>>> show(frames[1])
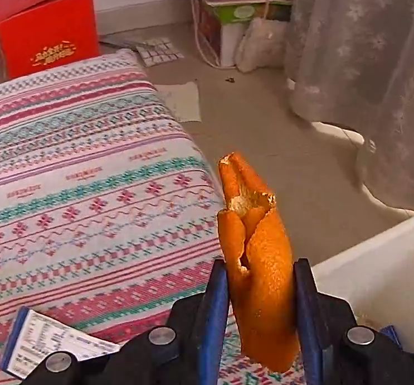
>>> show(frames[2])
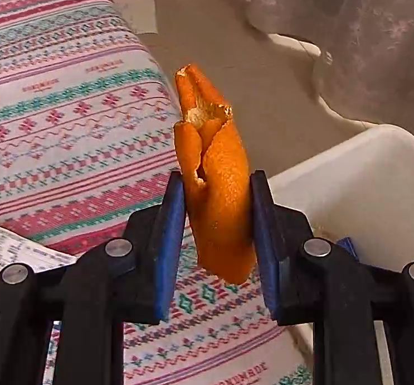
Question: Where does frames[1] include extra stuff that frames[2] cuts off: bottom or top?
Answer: top

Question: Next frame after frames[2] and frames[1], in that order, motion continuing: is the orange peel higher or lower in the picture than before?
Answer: lower

